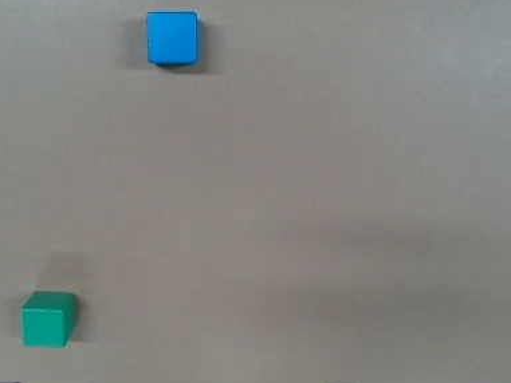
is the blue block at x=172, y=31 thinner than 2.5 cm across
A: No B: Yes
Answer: A: No
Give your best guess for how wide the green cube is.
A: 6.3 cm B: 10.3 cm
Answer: A: 6.3 cm
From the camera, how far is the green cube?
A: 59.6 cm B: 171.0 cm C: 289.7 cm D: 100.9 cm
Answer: A: 59.6 cm
